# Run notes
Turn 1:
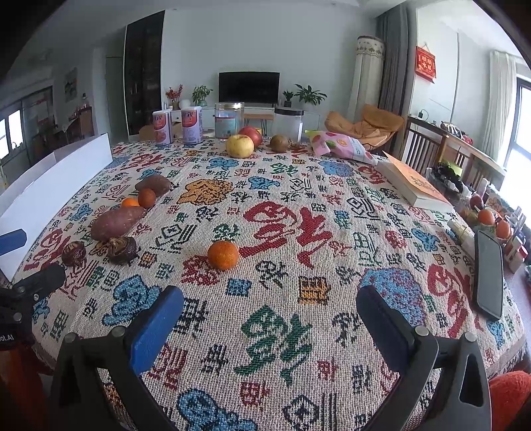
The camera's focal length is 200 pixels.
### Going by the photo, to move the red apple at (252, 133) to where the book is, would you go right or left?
right

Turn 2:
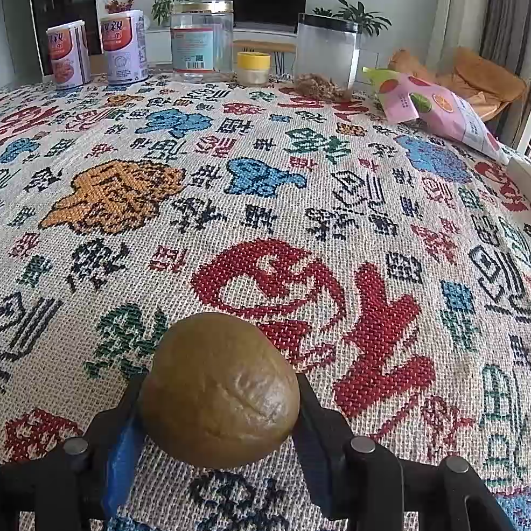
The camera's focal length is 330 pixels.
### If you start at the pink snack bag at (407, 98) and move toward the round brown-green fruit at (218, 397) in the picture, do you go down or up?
down

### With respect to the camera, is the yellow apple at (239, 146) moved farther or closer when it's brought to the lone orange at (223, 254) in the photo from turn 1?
closer

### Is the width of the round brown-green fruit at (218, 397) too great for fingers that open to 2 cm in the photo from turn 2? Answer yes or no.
yes

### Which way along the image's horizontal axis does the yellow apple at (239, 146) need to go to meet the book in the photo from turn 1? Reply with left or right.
right

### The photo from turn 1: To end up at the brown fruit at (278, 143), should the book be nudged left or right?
left

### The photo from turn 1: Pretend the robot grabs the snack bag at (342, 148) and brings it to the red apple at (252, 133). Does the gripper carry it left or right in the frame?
left

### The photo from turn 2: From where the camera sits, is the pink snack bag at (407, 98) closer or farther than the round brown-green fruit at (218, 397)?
farther

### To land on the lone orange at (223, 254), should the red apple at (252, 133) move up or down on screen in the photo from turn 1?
down

